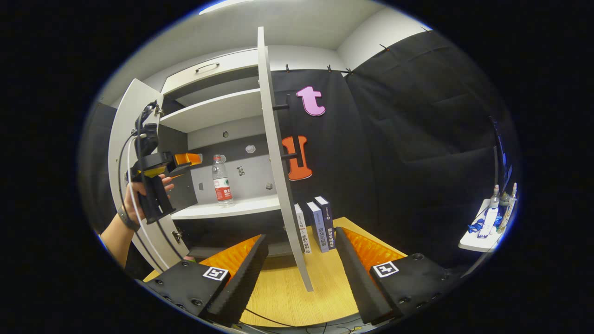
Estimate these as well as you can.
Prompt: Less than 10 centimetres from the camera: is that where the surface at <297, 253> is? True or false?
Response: False.

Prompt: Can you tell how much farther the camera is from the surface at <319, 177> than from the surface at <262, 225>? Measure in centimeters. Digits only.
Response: 16.2

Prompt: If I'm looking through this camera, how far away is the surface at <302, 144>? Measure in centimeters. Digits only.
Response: 89.2

